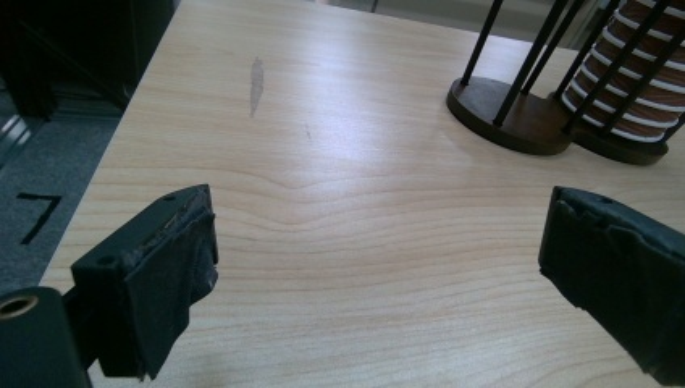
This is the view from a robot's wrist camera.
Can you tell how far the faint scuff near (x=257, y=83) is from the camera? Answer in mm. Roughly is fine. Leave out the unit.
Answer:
260
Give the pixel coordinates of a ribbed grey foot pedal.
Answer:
no ribbed grey foot pedal in this image
